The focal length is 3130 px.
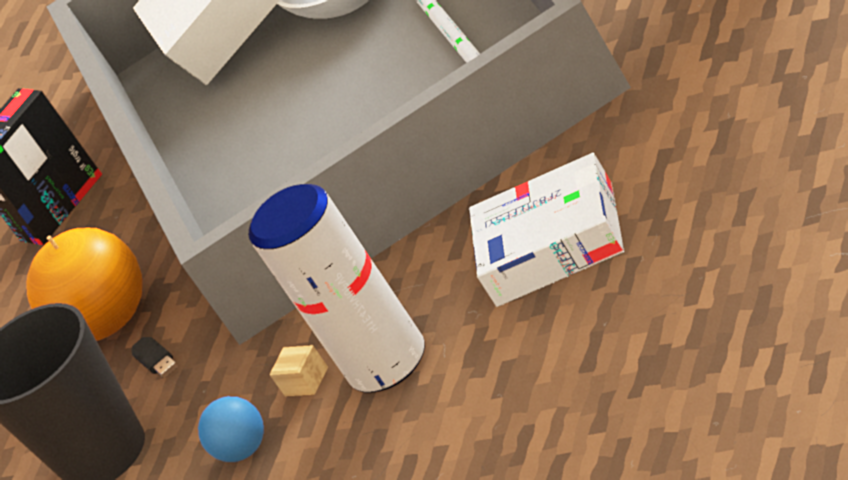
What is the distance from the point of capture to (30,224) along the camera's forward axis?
2.194 metres

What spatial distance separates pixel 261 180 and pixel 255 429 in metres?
0.277

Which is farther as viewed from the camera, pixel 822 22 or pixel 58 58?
pixel 58 58

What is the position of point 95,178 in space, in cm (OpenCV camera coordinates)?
(-23.4, -4.4, 223.2)

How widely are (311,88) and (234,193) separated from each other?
103mm

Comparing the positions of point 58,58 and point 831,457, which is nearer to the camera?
point 831,457

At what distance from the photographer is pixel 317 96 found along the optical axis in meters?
2.171

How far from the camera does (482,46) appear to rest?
83.39 inches

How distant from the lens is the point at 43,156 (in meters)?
2.197

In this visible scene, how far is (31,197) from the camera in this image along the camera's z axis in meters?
2.193

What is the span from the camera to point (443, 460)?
182.5 centimetres

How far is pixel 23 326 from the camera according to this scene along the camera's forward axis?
197.0cm

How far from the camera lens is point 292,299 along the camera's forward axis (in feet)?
6.111

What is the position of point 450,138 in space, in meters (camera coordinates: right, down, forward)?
(0.017, -0.064, 1.982)

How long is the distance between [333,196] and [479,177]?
0.319 ft

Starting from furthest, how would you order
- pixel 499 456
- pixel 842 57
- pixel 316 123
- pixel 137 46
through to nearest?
1. pixel 137 46
2. pixel 316 123
3. pixel 842 57
4. pixel 499 456

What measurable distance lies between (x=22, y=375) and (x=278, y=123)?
295 millimetres
